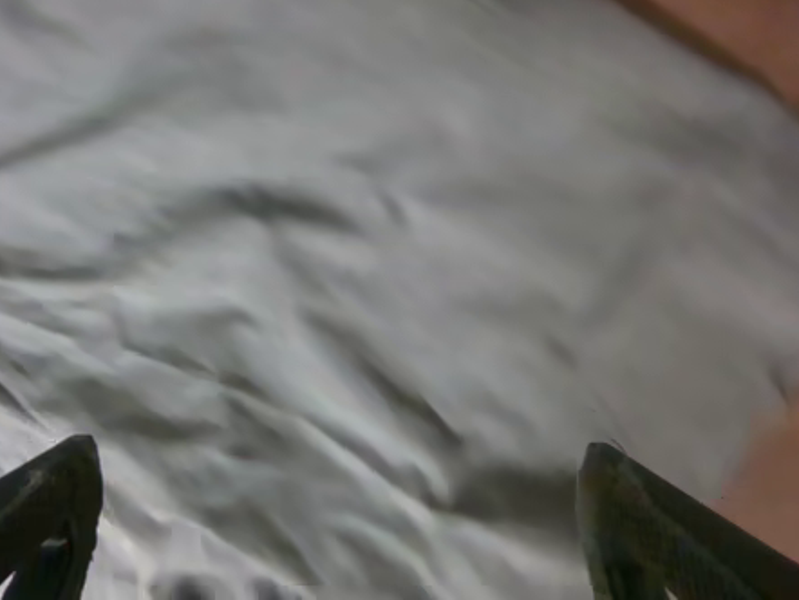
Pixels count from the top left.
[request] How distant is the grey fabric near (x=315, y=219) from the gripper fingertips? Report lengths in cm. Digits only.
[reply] 18.5
